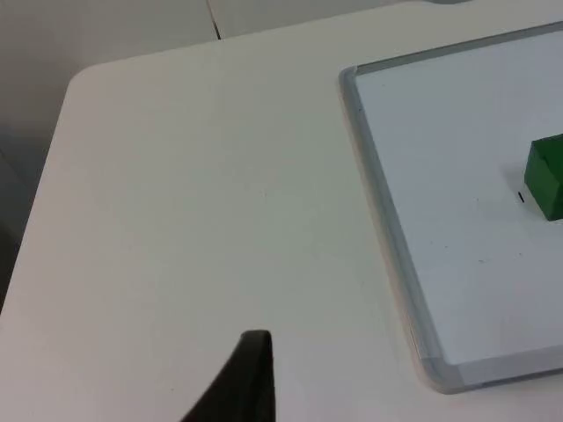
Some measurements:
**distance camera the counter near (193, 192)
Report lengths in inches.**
21.7 inches

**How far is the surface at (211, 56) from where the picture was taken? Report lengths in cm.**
71.0 centimeters

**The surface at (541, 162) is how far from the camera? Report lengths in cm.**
43.6 centimeters

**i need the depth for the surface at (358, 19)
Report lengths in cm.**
70.5 centimeters

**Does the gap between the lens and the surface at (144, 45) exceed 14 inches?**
yes

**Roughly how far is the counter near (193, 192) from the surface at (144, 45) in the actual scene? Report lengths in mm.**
289 millimeters

